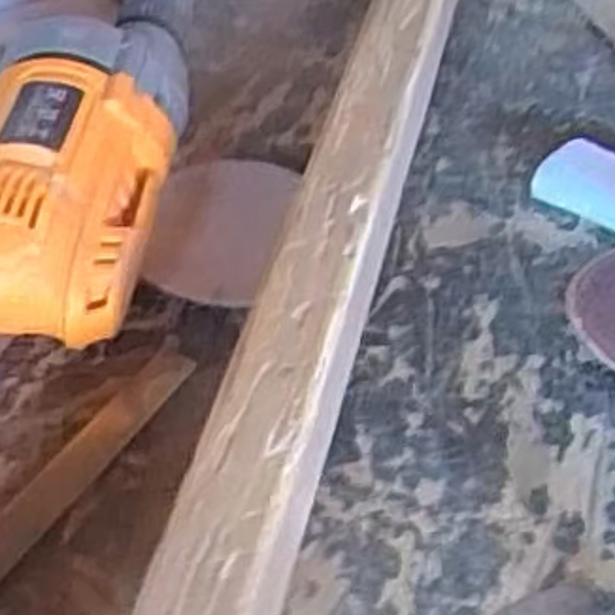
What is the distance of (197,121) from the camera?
571mm

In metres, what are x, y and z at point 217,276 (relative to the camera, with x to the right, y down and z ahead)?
(-0.038, -0.013, 0.472)

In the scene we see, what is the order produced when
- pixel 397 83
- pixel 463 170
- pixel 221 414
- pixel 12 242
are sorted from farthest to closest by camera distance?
1. pixel 463 170
2. pixel 397 83
3. pixel 12 242
4. pixel 221 414

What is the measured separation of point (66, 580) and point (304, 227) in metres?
0.144

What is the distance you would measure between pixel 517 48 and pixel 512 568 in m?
0.337

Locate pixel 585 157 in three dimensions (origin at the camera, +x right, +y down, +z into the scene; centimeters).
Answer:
(12.8, -6.9, 52.3)

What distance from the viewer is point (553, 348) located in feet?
1.494

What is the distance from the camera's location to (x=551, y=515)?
397 mm

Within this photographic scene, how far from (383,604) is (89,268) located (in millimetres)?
163

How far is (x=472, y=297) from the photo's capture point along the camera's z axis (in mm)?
478

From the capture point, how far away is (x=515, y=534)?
1.281 ft

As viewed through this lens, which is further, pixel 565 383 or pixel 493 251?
pixel 493 251

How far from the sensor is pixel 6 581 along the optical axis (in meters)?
0.371

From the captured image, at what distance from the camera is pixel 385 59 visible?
473 millimetres

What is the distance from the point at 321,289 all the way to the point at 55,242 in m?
0.112

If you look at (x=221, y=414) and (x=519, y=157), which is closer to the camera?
(x=221, y=414)

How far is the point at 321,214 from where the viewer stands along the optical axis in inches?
15.92

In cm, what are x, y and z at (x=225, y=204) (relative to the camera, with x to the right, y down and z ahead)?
(-3.7, -4.7, 51.1)

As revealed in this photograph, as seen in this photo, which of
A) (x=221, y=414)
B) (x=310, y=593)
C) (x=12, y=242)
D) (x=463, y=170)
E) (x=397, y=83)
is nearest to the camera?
(x=221, y=414)

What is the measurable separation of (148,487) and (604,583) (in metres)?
0.158

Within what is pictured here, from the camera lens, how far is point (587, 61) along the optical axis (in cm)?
61.0

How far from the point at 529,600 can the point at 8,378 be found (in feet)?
0.698

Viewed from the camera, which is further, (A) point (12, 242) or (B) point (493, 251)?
(B) point (493, 251)
